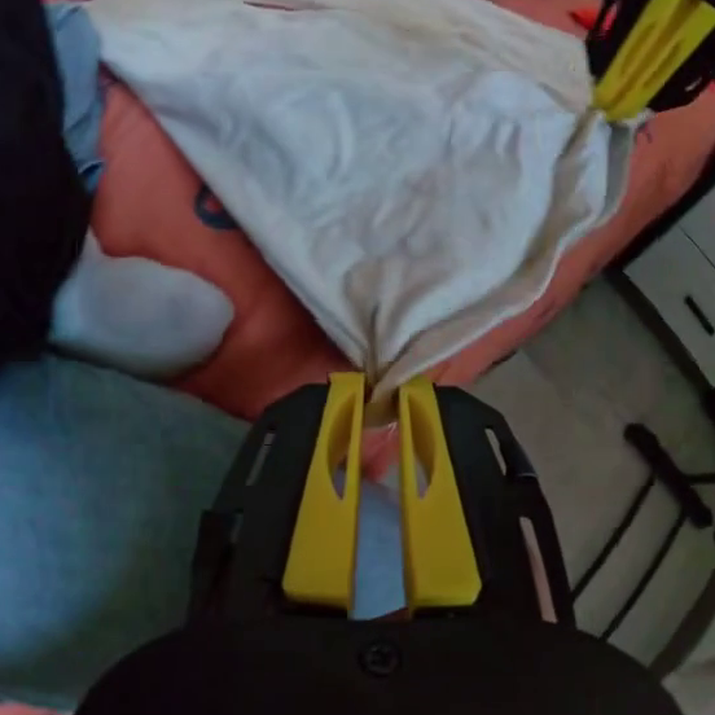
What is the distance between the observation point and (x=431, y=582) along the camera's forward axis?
58mm

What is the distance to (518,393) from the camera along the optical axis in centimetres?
80.9

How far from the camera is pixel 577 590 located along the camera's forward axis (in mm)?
657

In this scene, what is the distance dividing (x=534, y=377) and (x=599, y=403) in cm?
19.6

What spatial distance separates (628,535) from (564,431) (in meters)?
0.332

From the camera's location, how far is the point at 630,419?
0.788 m

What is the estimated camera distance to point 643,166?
293 millimetres

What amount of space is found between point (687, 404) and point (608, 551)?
1.647 feet

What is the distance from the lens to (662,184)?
0.332 metres

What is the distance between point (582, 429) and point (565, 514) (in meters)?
0.211

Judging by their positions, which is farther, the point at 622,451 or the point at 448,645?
the point at 622,451

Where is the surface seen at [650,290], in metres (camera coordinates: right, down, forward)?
(0.769, -0.186, 0.772)

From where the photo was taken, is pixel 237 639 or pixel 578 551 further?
pixel 578 551

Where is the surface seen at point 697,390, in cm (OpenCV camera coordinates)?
(101.1, 8.4, 80.2)

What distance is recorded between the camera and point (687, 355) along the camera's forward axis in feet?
2.548

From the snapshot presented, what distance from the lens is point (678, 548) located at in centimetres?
67.5

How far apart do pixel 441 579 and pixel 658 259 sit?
3.314 feet

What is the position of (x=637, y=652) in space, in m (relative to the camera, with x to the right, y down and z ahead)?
(0.745, 0.777, 0.594)

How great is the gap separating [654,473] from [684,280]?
1.634 feet

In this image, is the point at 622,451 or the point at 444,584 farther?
the point at 622,451

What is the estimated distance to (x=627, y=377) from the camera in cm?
82.3
